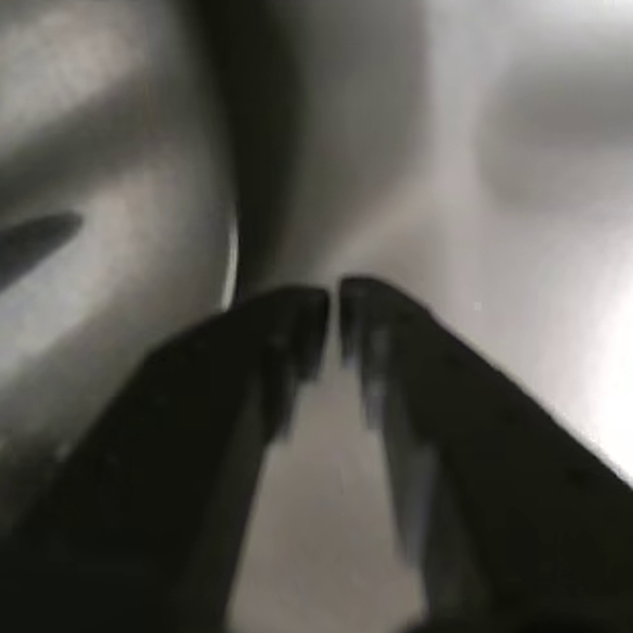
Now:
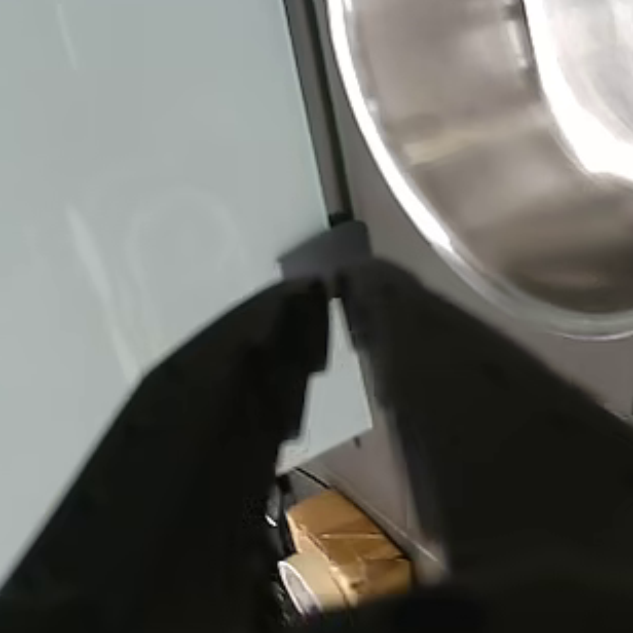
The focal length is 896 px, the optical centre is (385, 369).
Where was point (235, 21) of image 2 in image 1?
out of view
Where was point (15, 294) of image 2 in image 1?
out of view
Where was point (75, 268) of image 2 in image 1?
out of view
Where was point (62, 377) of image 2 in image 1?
out of view
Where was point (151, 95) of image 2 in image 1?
out of view
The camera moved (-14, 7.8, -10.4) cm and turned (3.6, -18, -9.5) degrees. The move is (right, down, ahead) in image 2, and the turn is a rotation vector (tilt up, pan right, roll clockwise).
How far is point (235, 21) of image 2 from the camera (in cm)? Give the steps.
Same point in image 1: out of view, so can't triangulate
Estimated depth ~ 54.7 cm
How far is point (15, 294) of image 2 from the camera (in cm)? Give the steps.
Same point in image 1: out of view, so can't triangulate
Estimated depth ~ 52.7 cm
